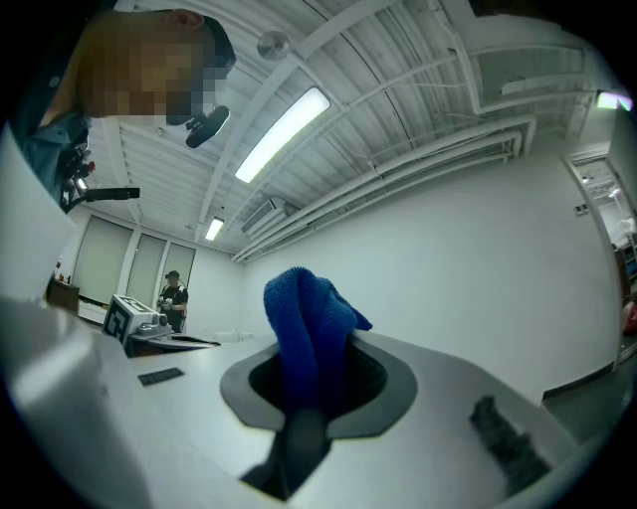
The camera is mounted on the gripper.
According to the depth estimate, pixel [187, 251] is 12.0 feet from the camera.
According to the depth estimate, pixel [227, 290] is 13.5 feet from the camera.
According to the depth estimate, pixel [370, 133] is 4.2 feet from the camera.
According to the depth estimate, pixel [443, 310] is 3.4 feet from the camera.
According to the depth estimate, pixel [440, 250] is 3.9 feet from the camera.
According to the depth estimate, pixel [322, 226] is 7.7 feet from the camera.
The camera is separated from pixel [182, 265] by 11.4 feet.
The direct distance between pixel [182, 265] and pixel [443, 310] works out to 18.4 feet.
